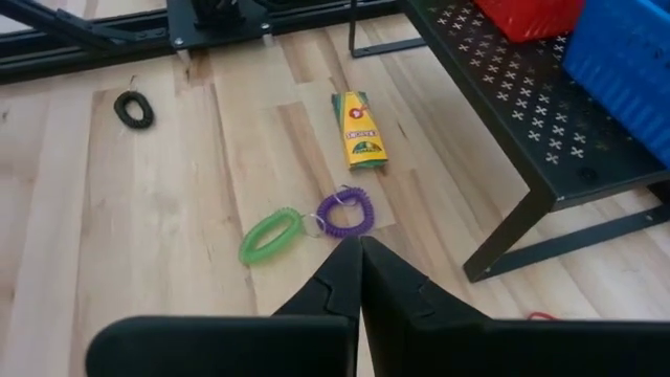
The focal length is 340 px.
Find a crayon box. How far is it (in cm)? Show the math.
Location: (359, 130)
Edges: (341, 134), (376, 126)
Size in the image = √((376 - 341)² + (134 - 126)²) = 36 px
True size ≈ 3.7 cm
Distance from the camera = focal length × true size / size in the image = 340 × 3.7 / 36 = 34.9 cm
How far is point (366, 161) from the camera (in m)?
0.327
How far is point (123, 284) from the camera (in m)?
0.275
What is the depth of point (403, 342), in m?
0.061
